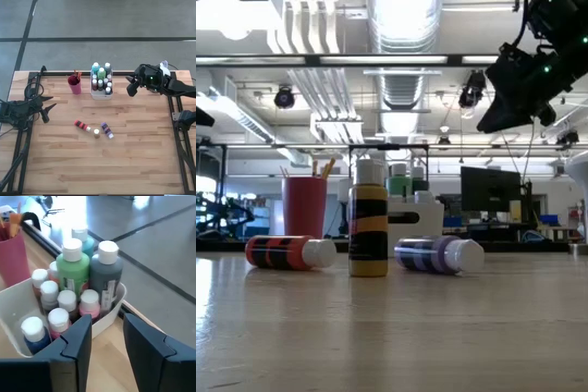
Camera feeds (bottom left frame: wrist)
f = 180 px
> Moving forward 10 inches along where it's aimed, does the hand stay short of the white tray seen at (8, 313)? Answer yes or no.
No
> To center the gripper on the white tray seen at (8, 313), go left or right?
left
